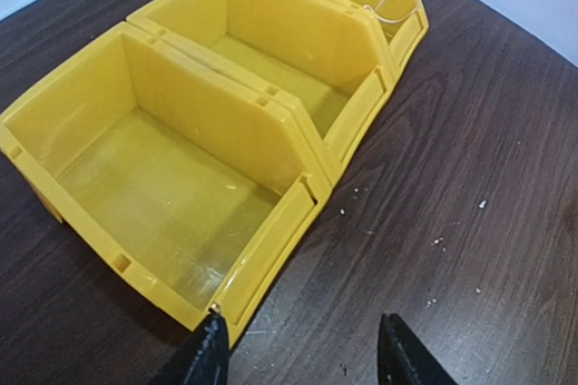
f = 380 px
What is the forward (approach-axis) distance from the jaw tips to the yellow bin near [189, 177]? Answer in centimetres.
15.9
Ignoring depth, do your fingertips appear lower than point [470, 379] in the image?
no
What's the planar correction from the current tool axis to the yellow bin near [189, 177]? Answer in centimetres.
8.0 left / 4.4 down
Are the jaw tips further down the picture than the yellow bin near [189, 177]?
yes
